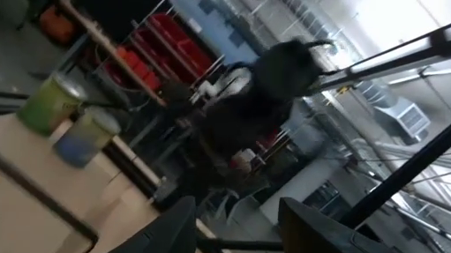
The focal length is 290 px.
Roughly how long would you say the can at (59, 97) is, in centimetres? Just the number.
11
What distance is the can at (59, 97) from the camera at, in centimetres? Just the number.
48
